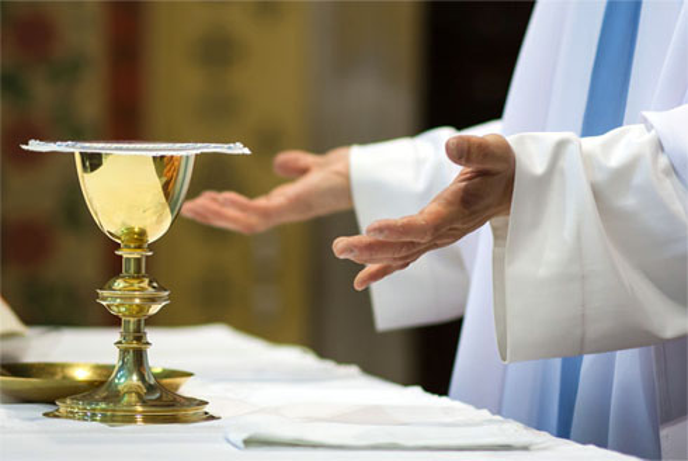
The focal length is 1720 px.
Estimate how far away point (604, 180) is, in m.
1.488
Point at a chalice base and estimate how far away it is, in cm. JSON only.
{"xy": [132, 406], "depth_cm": 139.6}
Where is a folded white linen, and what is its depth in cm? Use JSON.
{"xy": [379, 429], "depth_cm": 133.9}
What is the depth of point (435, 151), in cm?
200.8
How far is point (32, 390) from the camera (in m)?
1.467
